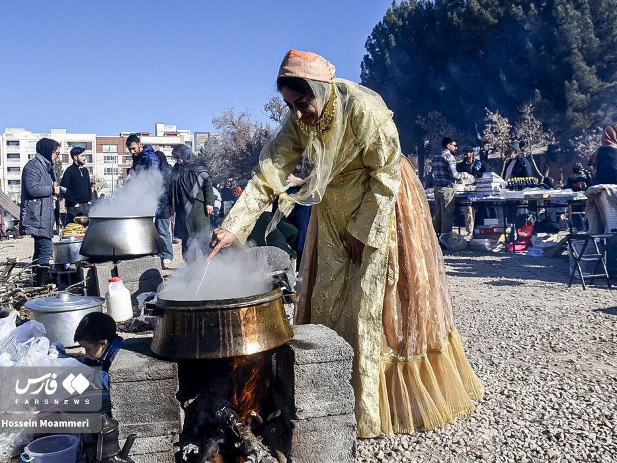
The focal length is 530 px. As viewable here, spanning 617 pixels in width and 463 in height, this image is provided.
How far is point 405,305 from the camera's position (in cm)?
302

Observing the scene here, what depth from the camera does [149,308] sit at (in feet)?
8.53

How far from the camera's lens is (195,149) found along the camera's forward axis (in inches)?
2542

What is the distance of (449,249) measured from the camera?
11.1 metres

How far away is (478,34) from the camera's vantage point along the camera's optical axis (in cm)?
2873

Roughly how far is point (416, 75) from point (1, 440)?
3196 cm

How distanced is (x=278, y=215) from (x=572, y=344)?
10.0ft

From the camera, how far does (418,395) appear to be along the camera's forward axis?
9.75 ft

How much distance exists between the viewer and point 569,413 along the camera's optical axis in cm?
316

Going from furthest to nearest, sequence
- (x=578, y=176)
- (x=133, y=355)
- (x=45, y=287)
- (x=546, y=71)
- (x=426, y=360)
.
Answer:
(x=546, y=71), (x=578, y=176), (x=45, y=287), (x=426, y=360), (x=133, y=355)

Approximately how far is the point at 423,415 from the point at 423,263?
2.79 feet

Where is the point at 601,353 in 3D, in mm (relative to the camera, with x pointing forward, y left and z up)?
(4311, -2388, -994)

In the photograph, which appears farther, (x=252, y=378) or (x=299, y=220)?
(x=299, y=220)

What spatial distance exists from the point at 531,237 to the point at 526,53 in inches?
787

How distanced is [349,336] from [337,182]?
87 cm

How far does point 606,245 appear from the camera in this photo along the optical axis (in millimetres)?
7642

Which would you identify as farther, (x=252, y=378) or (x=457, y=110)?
(x=457, y=110)

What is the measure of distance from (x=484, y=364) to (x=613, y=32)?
27487 millimetres

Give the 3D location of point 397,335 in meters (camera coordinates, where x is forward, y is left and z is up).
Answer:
(2.99, -0.50, -0.58)

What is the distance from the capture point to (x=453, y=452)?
2.76 m

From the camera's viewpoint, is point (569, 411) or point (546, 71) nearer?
point (569, 411)

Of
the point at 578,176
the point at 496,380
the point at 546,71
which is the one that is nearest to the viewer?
the point at 496,380

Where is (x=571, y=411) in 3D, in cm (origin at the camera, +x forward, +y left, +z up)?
(318, -158, -108)
